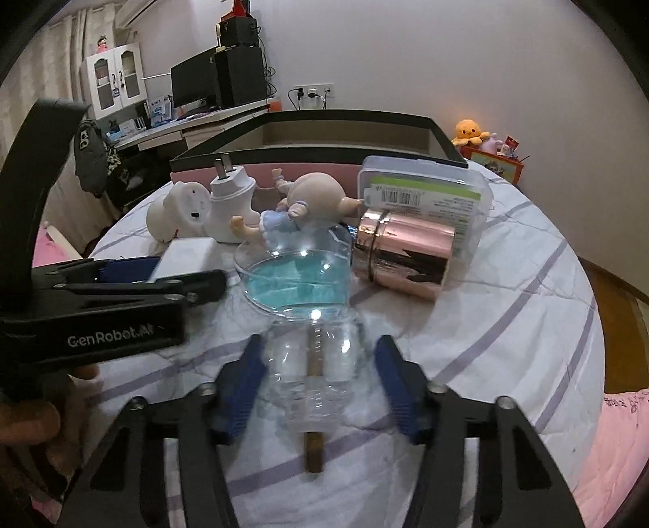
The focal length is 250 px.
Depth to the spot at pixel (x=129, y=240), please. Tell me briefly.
From the viewpoint of this photo, the spot at pixel (x=129, y=240) is 8 in away.
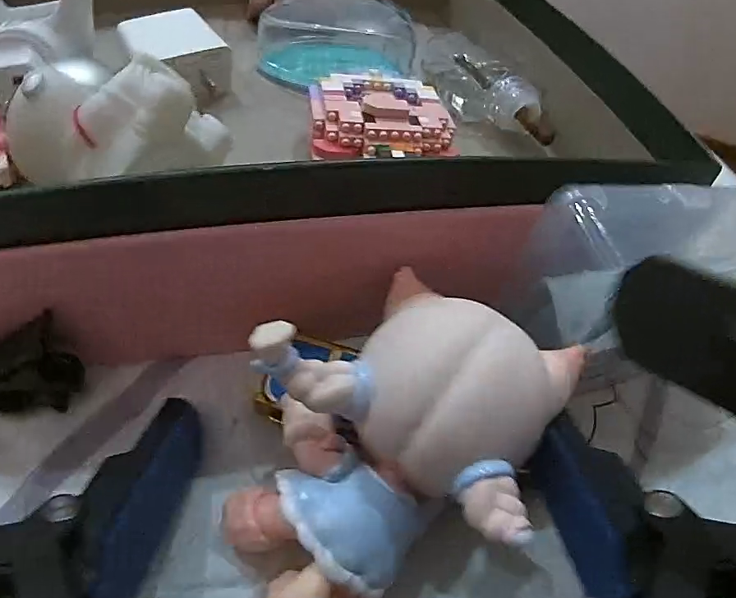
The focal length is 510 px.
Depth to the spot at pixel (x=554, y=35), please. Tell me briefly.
From the viewpoint of this photo, the spot at pixel (x=554, y=35) is 8 in away.
